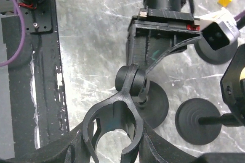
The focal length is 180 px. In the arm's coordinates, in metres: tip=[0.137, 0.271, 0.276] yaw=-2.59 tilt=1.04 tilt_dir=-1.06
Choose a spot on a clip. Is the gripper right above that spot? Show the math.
Clip: pixel (117, 103)
Where the gripper would land: (114, 122)
Error right in the image ≈ 0.000 m
Error up in the image ≈ 0.010 m
Image right, in the arm's axes = (cos(yaw), sin(yaw)) = (cos(-2.59), sin(-2.59)) = (-0.852, -0.524)
Image up, in the arm's axes = (-sin(yaw), cos(yaw)) = (0.524, -0.852)
Move = error right × image right + error up × image up = 0.000 × (-0.852, -0.524) + 0.010 × (0.524, -0.852) = (0.005, -0.009) m
Target = tip + move = (0.137, 0.271) + (0.005, -0.009) = (0.142, 0.262) m
Distance to move = √(0.005² + (-0.009)²) = 0.010 m
Lined up (within 0.02 m)? 0.010 < 0.02, so yes
